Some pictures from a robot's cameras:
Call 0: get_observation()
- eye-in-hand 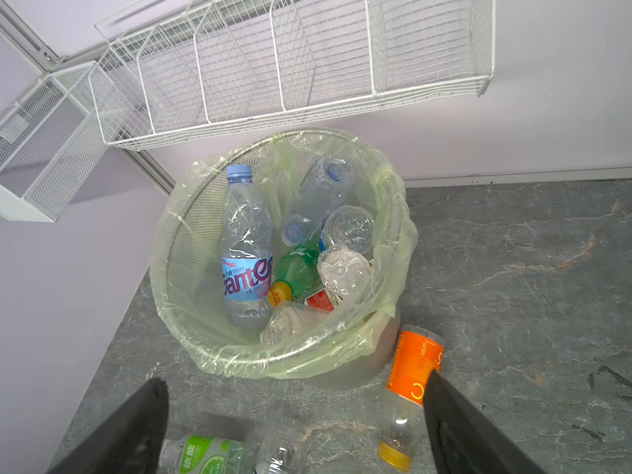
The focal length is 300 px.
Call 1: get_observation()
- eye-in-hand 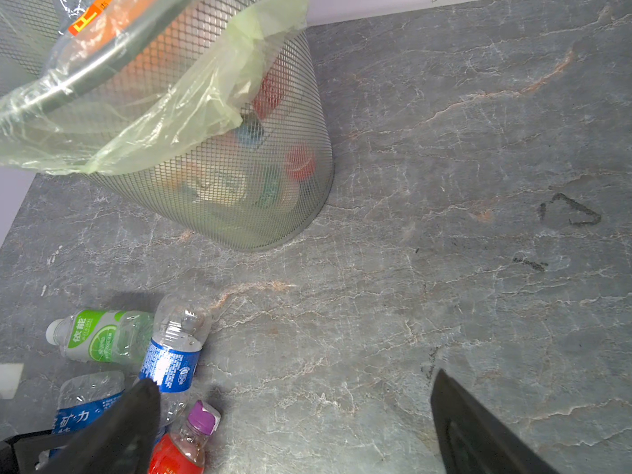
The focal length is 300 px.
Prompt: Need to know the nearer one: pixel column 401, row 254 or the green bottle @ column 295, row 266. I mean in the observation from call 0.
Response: pixel column 401, row 254

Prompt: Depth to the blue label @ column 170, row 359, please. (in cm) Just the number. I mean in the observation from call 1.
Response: 32

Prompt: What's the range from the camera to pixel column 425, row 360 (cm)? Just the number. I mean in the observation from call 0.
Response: 41

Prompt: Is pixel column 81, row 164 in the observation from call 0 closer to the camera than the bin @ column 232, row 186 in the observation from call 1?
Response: nope

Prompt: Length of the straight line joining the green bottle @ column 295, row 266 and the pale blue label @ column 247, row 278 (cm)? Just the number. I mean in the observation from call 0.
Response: 9

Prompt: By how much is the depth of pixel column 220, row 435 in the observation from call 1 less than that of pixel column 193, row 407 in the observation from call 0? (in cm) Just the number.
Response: 20

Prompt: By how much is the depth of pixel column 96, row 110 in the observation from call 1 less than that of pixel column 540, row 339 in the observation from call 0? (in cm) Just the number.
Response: 31

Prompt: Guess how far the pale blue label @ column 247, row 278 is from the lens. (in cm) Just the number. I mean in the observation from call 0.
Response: 36

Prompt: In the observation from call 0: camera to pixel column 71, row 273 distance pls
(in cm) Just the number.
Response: 62

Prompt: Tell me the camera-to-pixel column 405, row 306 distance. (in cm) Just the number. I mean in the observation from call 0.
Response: 51

